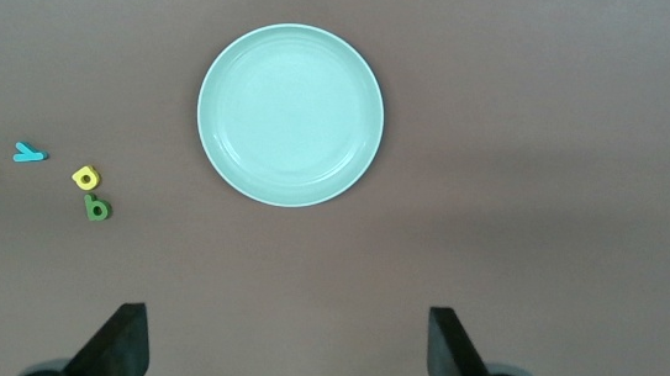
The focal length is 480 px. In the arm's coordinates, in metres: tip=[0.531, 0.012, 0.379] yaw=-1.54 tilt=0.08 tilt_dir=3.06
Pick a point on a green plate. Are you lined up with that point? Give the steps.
Green plate: pixel (291, 116)
Spot straight below the gripper: (313, 131)
Offset right in the image ≈ -0.023 m
Offset up in the image ≈ 0.018 m
Image right, in the arm's axes = (cos(yaw), sin(yaw)) = (cos(-1.54), sin(-1.54)) = (0.031, -1.000)
Image up, in the arm's axes = (-sin(yaw), cos(yaw)) = (1.000, 0.031)
Move = offset right × image right + offset up × image up = -0.023 × (0.031, -1.000) + 0.018 × (1.000, 0.031) = (0.017, 0.024) m
Target = tip + move = (0.531, 0.012) + (0.017, 0.024) = (0.548, 0.036) m
Distance to move = √(0.017² + 0.024²) = 0.029 m
Lined up (within 0.02 m)? 0.029 ≥ 0.02, so no
